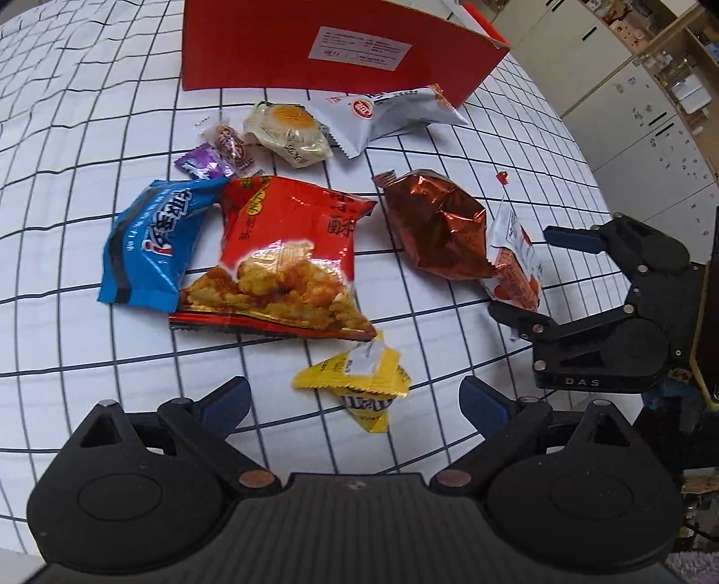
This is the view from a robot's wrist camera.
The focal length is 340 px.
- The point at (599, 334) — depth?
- About 15.7 cm.
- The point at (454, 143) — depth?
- About 29.8 cm.
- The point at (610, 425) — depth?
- About 7.0 cm.
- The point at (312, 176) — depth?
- About 22.6 cm.
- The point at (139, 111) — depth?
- About 19.0 cm.
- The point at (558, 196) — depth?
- About 35.0 cm.
